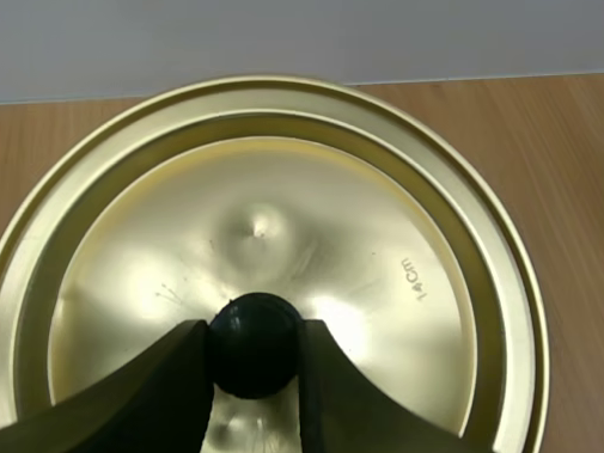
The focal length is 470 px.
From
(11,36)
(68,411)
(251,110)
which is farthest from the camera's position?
(11,36)

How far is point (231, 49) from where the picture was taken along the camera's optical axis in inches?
13.02

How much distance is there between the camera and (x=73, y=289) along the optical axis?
150 mm

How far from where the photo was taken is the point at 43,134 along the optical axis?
1.096 ft

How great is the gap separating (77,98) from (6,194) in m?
0.089

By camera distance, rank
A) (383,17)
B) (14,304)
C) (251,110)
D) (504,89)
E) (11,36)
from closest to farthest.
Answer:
(14,304), (251,110), (11,36), (383,17), (504,89)

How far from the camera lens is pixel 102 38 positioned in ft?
0.990

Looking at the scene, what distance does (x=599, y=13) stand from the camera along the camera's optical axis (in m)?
0.361

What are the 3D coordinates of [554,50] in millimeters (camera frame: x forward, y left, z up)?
(394, -217, 152)

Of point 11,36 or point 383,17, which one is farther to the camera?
point 383,17

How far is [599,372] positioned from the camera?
310 millimetres

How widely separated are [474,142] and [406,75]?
8.0cm

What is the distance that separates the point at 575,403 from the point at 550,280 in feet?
0.275

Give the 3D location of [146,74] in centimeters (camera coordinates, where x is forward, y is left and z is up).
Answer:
(33.9, 11.4, 11.1)

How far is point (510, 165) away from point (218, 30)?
0.249m

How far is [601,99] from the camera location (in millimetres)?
421

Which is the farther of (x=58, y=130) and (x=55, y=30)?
(x=58, y=130)

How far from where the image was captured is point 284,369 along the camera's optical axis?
12.3 centimetres

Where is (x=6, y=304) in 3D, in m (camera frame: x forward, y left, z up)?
(0.138, 0.088, -0.023)

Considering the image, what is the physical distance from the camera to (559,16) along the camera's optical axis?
1.166ft

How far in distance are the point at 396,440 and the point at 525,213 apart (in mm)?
341

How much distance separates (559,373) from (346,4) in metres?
0.285

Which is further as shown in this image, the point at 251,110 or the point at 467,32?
the point at 467,32
